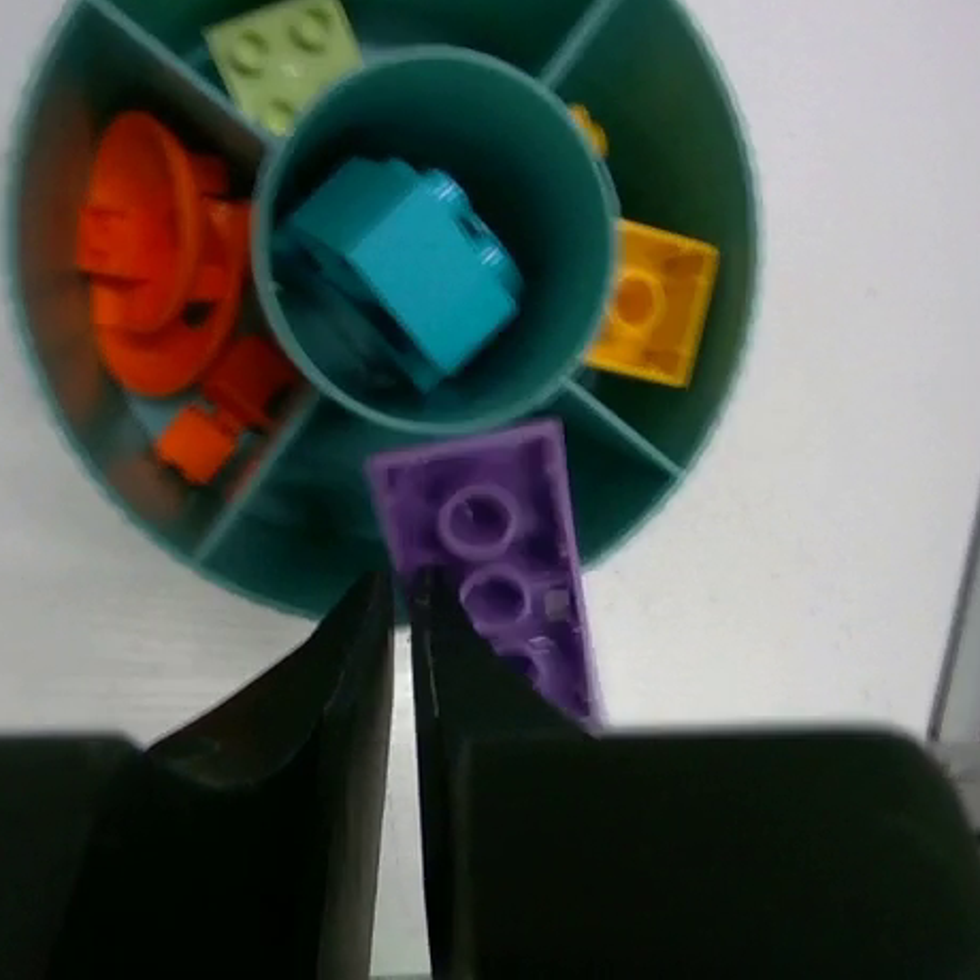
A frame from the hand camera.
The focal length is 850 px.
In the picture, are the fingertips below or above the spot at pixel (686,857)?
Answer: above
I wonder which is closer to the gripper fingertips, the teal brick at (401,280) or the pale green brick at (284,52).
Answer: the teal brick
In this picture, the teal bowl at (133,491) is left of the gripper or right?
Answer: left
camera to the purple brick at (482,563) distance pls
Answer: 145mm
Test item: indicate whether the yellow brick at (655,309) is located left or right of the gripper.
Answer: right
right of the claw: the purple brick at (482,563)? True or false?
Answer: true
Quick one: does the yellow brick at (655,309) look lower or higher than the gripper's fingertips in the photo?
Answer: higher
